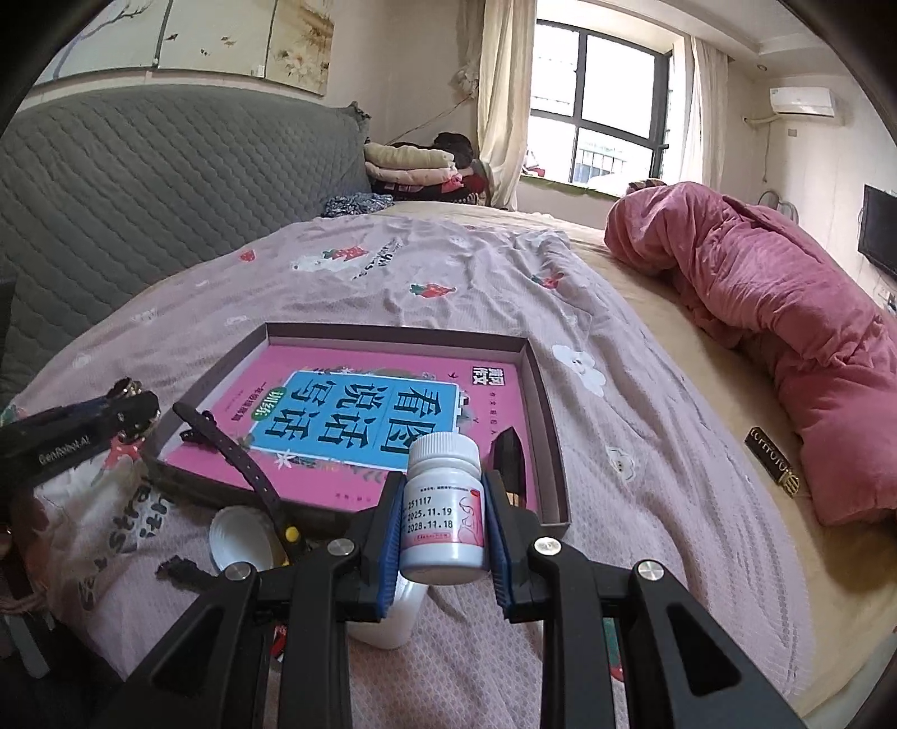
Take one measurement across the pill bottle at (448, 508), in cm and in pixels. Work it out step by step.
Physical size ≈ 2.5 cm
Opposite edges: (402, 508), (484, 508)
Apparent size = 484 - 402 = 82 px
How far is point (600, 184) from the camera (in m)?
2.791
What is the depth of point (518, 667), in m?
0.135
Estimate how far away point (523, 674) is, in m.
0.131
